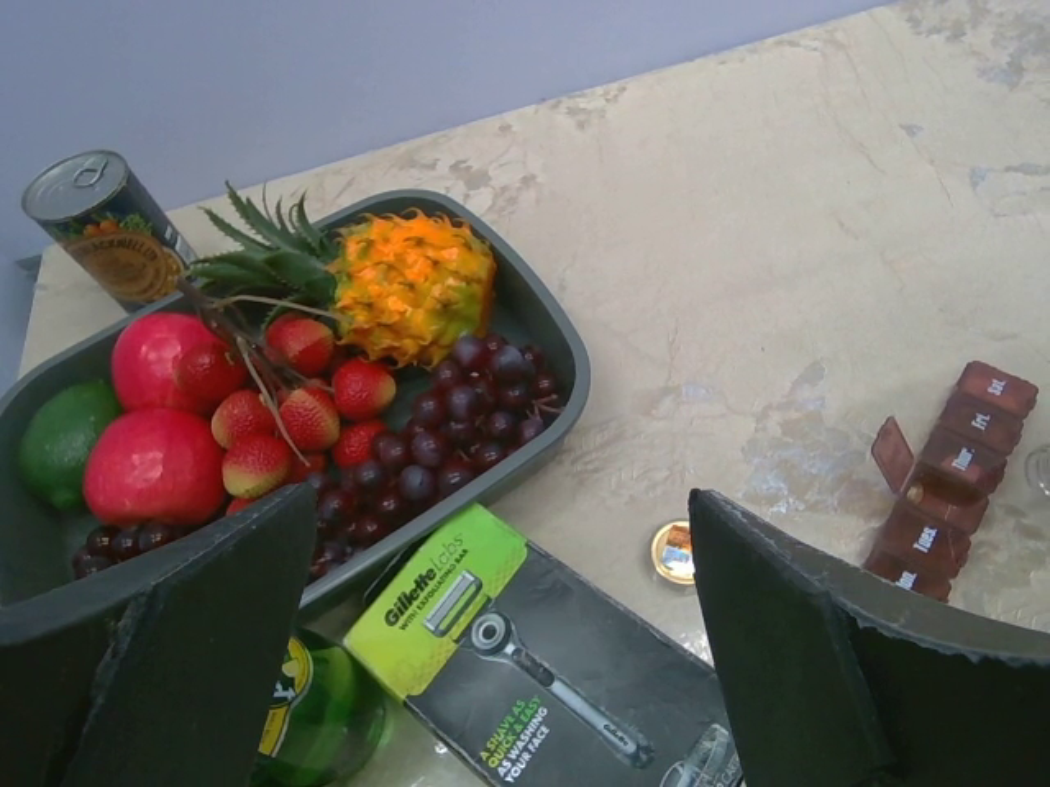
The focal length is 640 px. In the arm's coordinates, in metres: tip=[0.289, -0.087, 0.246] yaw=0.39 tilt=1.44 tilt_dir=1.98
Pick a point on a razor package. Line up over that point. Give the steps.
Razor package: pixel (542, 681)
Going straight down, the gripper lands at: (569, 667)
Gap right in the picture ~ -0.013 m
Gap up in the picture ~ -0.005 m
Picture right, in the arm's axes = (cos(yaw), sin(yaw)) = (cos(0.39), sin(0.39)) = (0.925, 0.380)
Picture up, in the arm's axes = (-sin(yaw), cos(yaw)) = (-0.380, 0.925)
Move = gap right * picture right + gap up * picture up = -0.013 * (0.925, 0.380) + (-0.005) * (-0.380, 0.925) = (-0.010, -0.010) m
Goal = tip + move = (0.289, -0.087) + (-0.010, -0.010) = (0.279, -0.097) m
Length of the move = sqrt((-0.010)**2 + (-0.010)**2) = 0.014 m
Already lined up (within 0.02 m)? 0.014 < 0.02, so yes
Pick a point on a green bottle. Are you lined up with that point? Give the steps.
Green bottle: pixel (325, 717)
Going straight down, the gripper lands at: (569, 667)
Gap right in the picture ~ -0.102 m
Gap up in the picture ~ -0.023 m
Picture right, in the arm's axes = (cos(yaw), sin(yaw)) = (cos(0.39), sin(0.39)) = (0.925, 0.380)
Picture up, in the arm's axes = (-sin(yaw), cos(yaw)) = (-0.380, 0.925)
Move = gap right * picture right + gap up * picture up = -0.102 * (0.925, 0.380) + (-0.023) * (-0.380, 0.925) = (-0.086, -0.060) m
Goal = tip + move = (0.289, -0.087) + (-0.086, -0.060) = (0.203, -0.147) m
Length of the move = sqrt((-0.086)**2 + (-0.060)**2) = 0.105 m
Lined up (within 0.02 m)? 0.105 >= 0.02, so no
